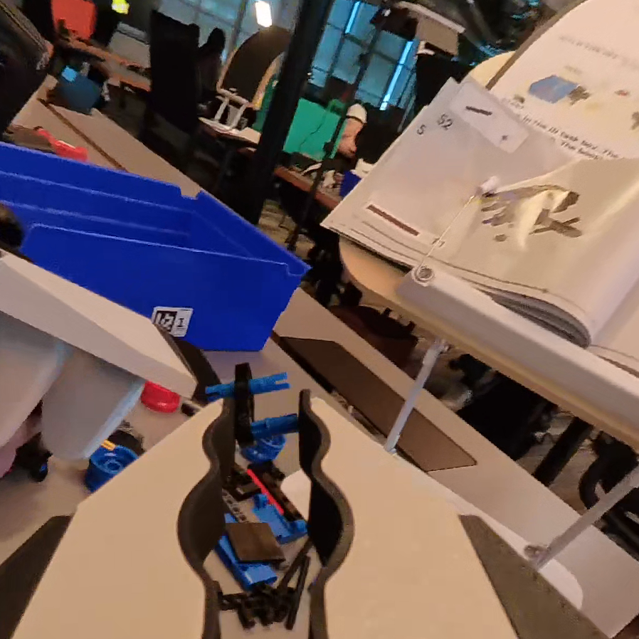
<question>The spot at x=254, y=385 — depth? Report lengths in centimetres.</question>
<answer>15.6 centimetres</answer>
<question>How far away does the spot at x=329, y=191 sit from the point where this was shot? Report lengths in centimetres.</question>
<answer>267.4 centimetres</answer>
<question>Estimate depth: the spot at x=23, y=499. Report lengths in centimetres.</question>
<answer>29.5 centimetres</answer>
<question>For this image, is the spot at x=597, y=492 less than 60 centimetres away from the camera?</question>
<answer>No</answer>
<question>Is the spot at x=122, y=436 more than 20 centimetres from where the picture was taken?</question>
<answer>Yes</answer>
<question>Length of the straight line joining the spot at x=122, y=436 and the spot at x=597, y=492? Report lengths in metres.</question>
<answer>1.331 metres</answer>
